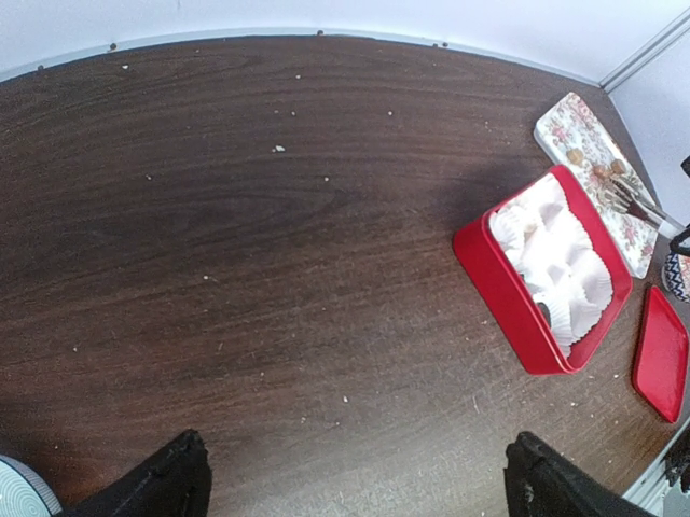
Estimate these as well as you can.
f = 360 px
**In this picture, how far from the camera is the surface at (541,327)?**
30.2 centimeters

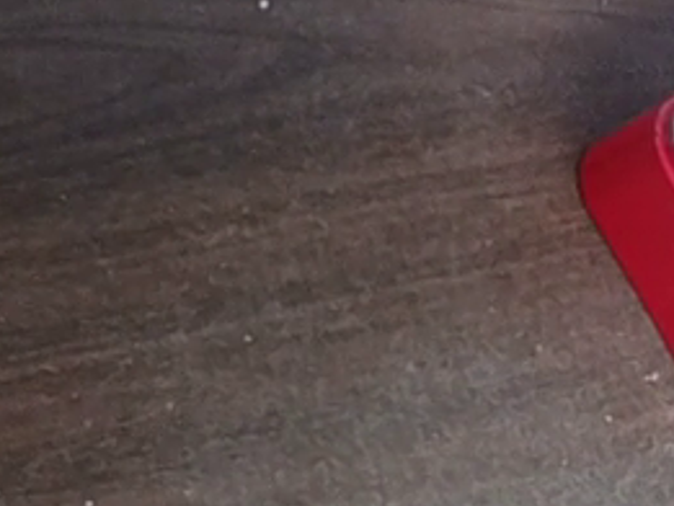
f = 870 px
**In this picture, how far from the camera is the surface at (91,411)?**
26.3 centimeters

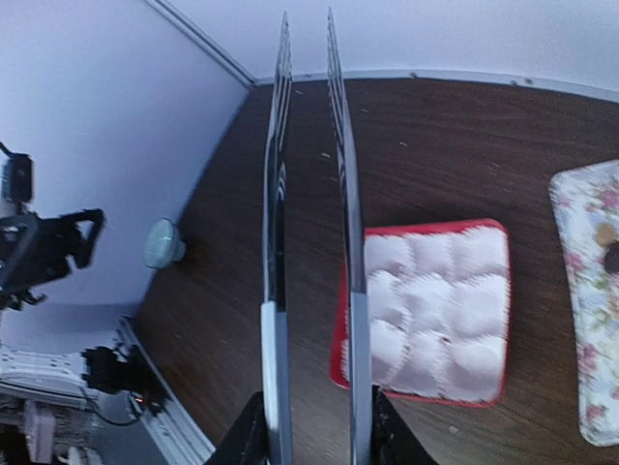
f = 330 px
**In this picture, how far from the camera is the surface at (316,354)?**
41.9 centimeters

